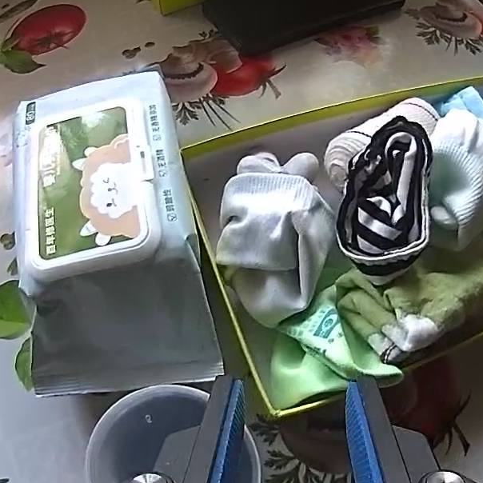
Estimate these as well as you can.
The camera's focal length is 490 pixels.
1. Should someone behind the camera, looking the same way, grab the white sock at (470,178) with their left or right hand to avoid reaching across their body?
right
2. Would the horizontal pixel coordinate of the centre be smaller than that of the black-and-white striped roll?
yes
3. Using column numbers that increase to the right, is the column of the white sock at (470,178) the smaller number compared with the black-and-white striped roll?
no
